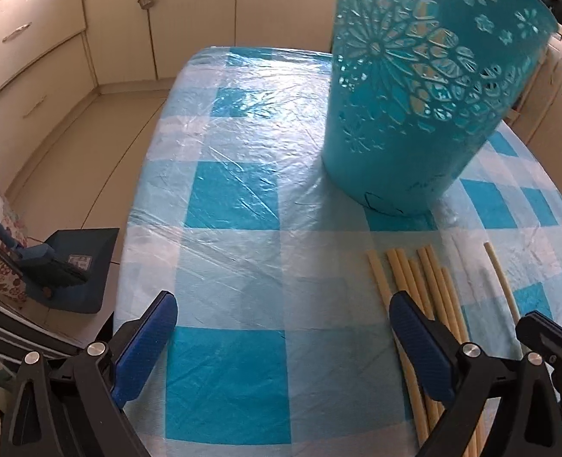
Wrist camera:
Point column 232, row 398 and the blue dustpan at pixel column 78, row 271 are 44.7 cm apart.
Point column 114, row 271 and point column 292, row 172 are 57.3 cm apart.
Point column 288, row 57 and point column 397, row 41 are 25.4 cm apart.
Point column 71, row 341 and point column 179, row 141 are 58.0 cm apart.
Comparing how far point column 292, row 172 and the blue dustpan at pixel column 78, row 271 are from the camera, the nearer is point column 292, row 172.
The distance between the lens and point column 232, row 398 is 9.7 cm.
